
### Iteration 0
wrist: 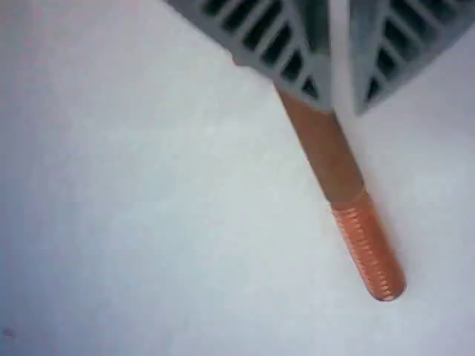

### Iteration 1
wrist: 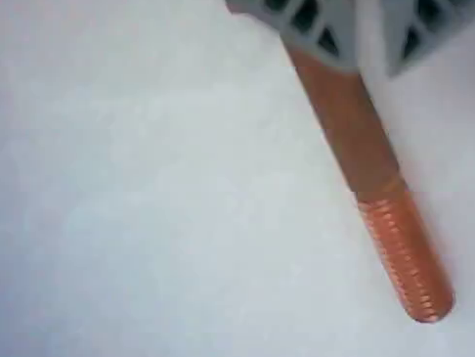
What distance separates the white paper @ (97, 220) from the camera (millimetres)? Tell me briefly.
Somewhere near 164 millimeters.
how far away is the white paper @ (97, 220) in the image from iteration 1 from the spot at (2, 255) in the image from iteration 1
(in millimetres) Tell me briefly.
Around 35 millimeters.
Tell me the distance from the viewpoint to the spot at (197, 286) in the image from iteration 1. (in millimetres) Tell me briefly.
Close to 161 millimeters.
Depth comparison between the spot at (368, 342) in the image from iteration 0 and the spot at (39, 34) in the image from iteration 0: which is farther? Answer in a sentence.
The spot at (39, 34) in the image from iteration 0 lies farther out.
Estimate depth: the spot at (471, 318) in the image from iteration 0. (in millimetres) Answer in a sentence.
It's roughly 158 millimeters from the lens.
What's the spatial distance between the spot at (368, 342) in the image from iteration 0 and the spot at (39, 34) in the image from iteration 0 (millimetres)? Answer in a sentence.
It's about 235 millimeters.
